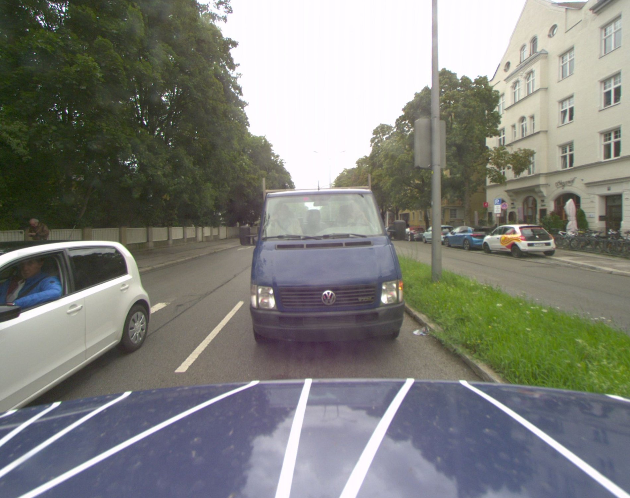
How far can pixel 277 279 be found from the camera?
11.2 ft

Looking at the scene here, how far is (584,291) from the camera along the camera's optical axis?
7.78m

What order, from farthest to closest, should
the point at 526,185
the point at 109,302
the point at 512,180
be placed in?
1. the point at 512,180
2. the point at 526,185
3. the point at 109,302

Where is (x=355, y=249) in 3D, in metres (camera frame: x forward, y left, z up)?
(3.82, -0.49, 0.00)

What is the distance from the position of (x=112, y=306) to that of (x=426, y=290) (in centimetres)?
511

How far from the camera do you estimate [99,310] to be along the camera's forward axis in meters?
3.26

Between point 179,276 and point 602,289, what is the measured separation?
497 inches

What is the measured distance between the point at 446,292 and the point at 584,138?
24467 mm

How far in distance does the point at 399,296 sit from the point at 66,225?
15.6 metres

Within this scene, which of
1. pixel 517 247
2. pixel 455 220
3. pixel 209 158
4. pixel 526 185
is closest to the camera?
pixel 517 247

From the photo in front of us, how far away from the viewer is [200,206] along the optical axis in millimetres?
26084

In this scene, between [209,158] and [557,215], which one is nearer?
[209,158]

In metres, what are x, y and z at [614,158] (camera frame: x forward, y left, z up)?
(19.67, -19.42, 5.89)

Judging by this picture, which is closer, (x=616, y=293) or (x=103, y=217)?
(x=616, y=293)

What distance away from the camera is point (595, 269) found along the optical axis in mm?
10771

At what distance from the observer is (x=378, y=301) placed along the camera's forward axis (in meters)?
3.30

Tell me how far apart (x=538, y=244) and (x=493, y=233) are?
100 inches

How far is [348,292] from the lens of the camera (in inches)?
130

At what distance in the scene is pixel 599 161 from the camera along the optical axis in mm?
20427

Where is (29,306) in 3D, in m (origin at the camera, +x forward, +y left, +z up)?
(2.73, 2.61, -0.52)

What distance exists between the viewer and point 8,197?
9.90 metres

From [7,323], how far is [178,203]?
73.1ft

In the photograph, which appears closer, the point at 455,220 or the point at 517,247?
the point at 517,247
